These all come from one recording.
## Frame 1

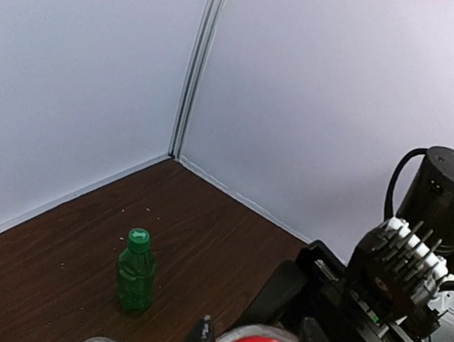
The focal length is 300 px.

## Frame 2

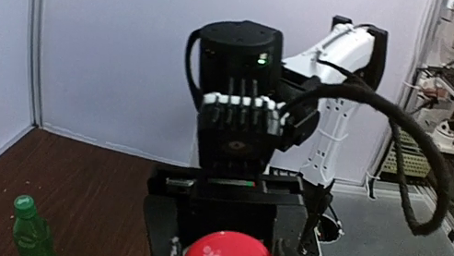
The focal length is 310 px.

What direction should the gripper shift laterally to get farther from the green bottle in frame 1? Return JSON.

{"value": "right"}

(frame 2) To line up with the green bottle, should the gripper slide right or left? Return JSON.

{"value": "left"}

